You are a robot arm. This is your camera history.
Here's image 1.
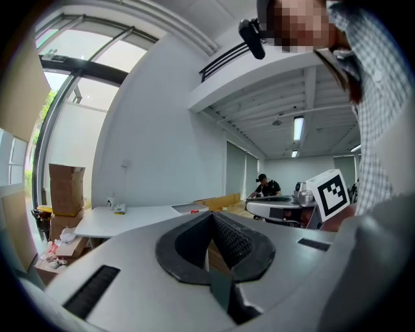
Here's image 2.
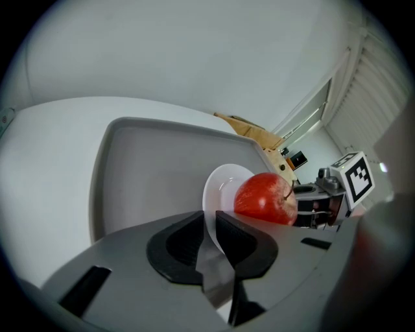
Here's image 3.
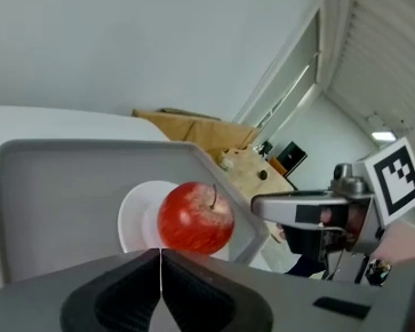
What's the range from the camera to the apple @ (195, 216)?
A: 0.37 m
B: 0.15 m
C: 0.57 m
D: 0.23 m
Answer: B: 0.15 m
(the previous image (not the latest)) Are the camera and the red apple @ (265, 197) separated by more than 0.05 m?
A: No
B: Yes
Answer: B: Yes
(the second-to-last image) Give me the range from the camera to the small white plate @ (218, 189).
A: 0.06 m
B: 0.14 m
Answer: B: 0.14 m
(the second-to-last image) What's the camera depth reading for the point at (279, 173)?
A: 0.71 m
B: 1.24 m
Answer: B: 1.24 m
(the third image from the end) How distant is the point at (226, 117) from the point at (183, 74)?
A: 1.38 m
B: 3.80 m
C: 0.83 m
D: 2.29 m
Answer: A: 1.38 m
